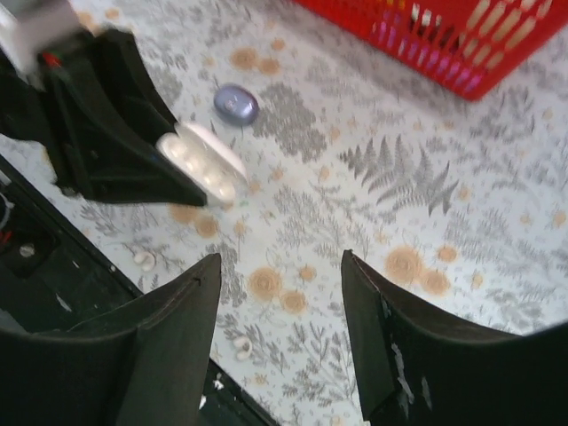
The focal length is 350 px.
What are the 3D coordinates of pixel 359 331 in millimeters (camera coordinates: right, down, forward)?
(25, 38, 115)

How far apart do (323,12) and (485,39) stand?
237 mm

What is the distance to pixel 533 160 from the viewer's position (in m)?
0.45

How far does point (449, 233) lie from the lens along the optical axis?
43.2cm

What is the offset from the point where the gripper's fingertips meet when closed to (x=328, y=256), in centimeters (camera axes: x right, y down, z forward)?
(5.7, 3.1, 28.7)

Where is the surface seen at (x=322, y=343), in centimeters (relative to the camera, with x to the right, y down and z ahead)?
(4.5, 15.1, 41.4)

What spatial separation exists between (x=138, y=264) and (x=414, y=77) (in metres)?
0.45

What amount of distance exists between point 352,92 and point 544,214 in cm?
29.0

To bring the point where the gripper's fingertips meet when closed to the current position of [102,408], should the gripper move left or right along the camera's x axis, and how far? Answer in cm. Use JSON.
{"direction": "left", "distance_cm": 3.0}

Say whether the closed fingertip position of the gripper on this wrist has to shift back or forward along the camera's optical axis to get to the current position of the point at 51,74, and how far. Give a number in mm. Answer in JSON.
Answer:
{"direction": "forward", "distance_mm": 38}

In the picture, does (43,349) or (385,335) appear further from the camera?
(385,335)

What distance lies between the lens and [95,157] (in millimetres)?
228

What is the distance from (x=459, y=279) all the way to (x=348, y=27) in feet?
1.23

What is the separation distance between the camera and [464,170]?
0.45 metres

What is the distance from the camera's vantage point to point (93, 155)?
227 millimetres

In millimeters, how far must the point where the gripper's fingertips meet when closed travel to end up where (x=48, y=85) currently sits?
164

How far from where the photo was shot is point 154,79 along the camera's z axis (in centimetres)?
51.3

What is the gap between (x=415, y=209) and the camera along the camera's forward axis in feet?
1.45

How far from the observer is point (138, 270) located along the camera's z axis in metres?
0.45

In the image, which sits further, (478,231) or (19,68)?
(478,231)

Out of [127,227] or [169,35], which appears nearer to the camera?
[127,227]

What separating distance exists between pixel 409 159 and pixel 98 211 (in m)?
0.42

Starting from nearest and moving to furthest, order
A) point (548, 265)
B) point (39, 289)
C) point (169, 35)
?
1. point (548, 265)
2. point (39, 289)
3. point (169, 35)

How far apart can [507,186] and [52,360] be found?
0.51m

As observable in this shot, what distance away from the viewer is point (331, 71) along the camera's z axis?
0.49 m

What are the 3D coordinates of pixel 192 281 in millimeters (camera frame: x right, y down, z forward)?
(-29, 20, 108)

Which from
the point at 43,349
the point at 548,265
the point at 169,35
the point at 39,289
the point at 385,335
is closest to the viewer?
the point at 43,349
